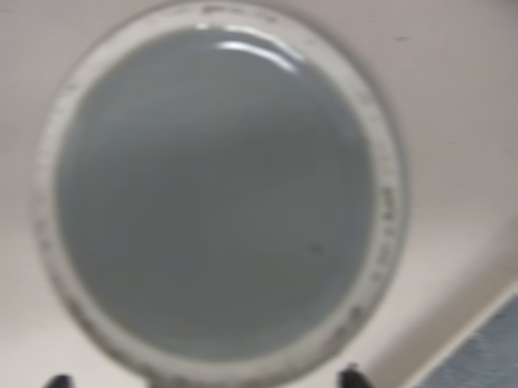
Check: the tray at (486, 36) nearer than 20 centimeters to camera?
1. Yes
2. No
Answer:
1
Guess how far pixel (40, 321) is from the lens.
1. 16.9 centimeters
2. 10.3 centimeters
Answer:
1
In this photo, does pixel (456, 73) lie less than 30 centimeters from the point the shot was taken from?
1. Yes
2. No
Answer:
1
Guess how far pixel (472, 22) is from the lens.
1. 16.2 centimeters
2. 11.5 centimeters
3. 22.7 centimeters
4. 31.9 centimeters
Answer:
1
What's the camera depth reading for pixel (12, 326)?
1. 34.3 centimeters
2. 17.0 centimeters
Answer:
2
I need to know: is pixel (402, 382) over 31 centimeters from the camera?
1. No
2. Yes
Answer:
1
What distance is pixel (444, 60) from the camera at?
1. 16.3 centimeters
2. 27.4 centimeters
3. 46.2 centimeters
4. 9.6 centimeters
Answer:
1
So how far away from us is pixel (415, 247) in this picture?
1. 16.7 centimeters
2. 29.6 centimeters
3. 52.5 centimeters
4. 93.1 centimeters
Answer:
1
